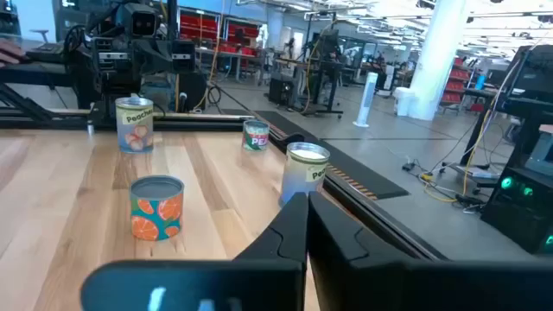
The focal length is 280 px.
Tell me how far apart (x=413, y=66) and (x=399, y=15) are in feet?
2.790

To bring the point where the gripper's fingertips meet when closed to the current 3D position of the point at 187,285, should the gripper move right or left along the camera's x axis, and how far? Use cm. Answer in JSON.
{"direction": "left", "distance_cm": 2.2}

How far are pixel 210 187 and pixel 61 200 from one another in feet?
0.671

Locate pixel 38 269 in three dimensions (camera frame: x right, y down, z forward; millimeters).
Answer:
(-235, 109, 273)

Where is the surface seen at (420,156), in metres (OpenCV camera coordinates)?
(1.844, -0.009, 3.629)

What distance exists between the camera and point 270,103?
4.641m

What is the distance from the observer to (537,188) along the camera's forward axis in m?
2.068

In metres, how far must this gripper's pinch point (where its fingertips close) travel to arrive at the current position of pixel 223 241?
0.271

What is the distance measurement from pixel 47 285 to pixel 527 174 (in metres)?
2.892

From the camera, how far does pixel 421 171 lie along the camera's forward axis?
3158 mm

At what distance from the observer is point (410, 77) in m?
4.788

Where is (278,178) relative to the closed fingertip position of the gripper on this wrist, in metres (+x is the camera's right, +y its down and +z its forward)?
(-0.009, 0.023, 0.444)

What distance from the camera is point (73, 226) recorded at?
336mm

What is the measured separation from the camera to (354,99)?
5108 mm

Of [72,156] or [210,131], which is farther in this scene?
[210,131]

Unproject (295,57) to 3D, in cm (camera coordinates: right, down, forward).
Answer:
(29.8, -166.0, 466.5)

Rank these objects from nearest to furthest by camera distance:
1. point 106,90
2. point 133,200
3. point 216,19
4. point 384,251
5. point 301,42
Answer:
1. point 384,251
2. point 133,200
3. point 106,90
4. point 216,19
5. point 301,42

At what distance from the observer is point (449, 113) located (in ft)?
15.800

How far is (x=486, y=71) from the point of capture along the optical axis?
14.136ft

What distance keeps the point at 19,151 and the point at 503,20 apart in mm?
5483

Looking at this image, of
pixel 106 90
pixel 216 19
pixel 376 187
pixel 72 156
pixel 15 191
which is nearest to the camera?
pixel 15 191

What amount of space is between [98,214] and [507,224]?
9.336 feet

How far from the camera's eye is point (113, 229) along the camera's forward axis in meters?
0.342

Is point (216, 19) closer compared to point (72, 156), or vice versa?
point (72, 156)

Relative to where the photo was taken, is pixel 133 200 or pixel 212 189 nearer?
pixel 133 200

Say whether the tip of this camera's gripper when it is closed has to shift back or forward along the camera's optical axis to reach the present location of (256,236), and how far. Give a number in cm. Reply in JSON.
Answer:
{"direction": "forward", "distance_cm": 26.5}

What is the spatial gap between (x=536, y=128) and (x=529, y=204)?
0.615 m
